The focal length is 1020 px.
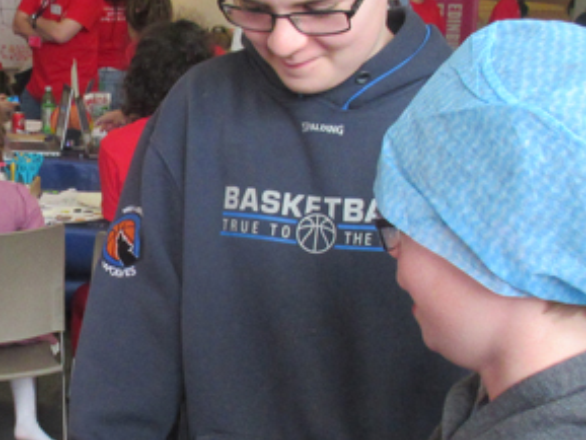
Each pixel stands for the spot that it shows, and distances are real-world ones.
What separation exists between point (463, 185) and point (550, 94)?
0.10 meters

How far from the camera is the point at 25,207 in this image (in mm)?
3391

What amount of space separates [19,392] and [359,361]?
2.49 m

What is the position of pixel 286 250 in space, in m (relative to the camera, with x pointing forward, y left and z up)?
(1.26, 0.01, -0.04)

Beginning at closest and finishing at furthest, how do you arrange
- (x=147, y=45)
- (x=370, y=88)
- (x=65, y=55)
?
(x=370, y=88)
(x=147, y=45)
(x=65, y=55)

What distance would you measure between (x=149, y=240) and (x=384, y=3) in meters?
0.40

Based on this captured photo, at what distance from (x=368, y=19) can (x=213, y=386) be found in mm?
476

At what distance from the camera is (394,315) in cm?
126

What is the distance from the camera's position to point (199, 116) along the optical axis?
4.23ft

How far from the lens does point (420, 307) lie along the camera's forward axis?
38.3 inches

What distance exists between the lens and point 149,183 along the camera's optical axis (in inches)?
51.1

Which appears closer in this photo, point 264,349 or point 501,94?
point 501,94

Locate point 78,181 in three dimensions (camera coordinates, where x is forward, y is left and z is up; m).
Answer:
(4.37, 0.93, 0.17)

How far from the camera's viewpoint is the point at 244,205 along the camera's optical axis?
127cm

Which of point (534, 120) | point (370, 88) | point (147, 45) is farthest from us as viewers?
point (147, 45)

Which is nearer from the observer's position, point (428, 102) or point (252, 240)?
point (428, 102)

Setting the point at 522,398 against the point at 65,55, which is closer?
the point at 522,398

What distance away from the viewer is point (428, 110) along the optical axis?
0.91 meters

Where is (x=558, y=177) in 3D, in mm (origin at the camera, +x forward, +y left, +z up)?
(827, -194, 32)

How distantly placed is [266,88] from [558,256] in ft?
1.74

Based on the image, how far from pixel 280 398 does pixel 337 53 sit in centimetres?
42

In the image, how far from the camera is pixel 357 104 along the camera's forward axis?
49.4 inches

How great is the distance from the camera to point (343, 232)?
1.26 m
